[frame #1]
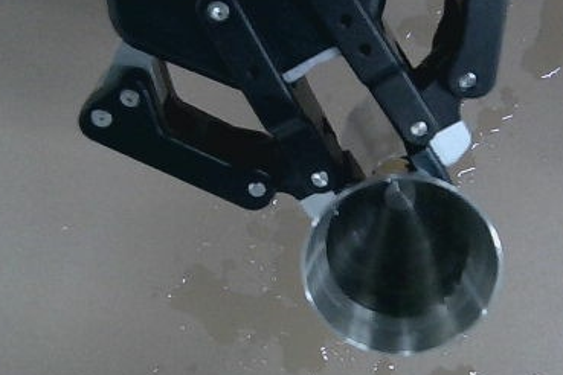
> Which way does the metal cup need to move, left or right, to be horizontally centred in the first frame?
left
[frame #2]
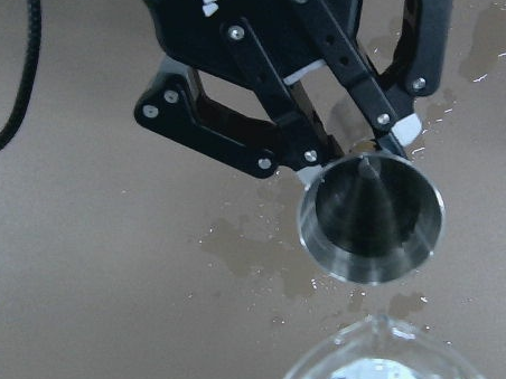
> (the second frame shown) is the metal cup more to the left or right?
right
